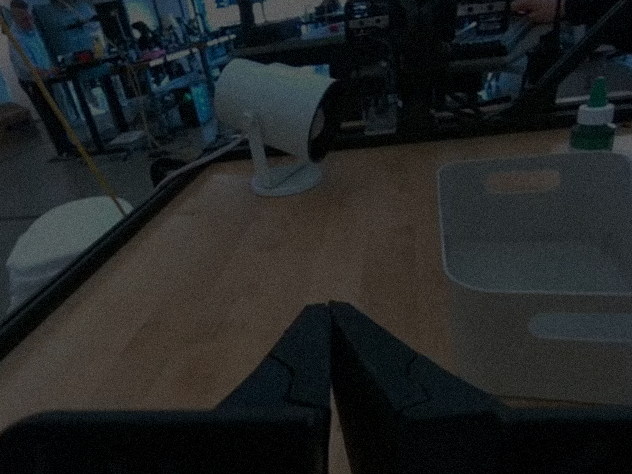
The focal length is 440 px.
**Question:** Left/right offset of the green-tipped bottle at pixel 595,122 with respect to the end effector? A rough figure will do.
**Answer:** 29 centimetres right

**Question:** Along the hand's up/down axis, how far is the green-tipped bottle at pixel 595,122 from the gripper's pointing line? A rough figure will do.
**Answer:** 2 centimetres up

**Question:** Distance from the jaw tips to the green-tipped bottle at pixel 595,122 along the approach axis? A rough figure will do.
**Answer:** 33 centimetres

